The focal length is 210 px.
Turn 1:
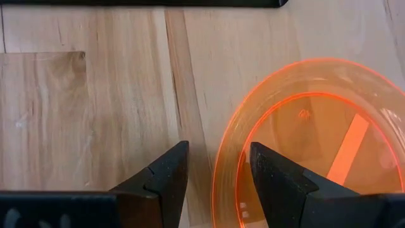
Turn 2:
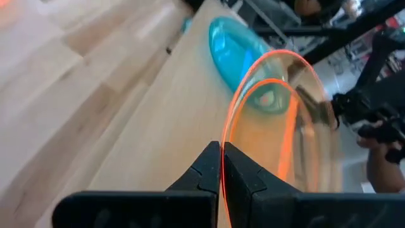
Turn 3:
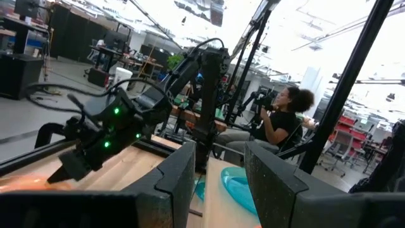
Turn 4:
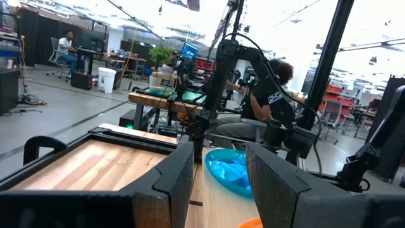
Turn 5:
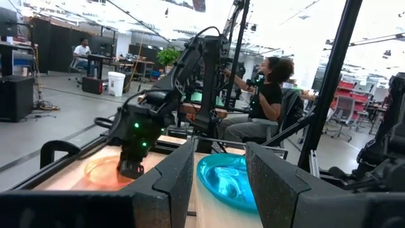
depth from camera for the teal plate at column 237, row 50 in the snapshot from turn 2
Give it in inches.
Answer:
It's 11.1 inches away.
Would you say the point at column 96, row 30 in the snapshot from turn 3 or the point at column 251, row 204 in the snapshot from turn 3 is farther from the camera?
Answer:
The farther one is the point at column 96, row 30 in the snapshot from turn 3.
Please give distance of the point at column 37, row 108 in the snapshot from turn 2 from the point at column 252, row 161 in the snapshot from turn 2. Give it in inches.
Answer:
Roughly 11.2 inches in a straight line.
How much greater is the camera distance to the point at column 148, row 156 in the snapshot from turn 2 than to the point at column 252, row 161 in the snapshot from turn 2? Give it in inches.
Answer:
Depth difference is 3.0 inches.
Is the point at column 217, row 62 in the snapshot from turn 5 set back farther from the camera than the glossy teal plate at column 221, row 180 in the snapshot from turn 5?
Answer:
Yes.
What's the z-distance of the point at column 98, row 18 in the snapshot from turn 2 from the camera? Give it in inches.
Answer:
14.5 inches from the camera.
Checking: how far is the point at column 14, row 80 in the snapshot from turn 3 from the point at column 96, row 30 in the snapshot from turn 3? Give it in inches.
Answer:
Around 127.3 inches.
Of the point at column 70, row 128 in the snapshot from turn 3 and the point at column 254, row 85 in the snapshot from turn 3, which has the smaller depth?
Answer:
That would be the point at column 70, row 128 in the snapshot from turn 3.
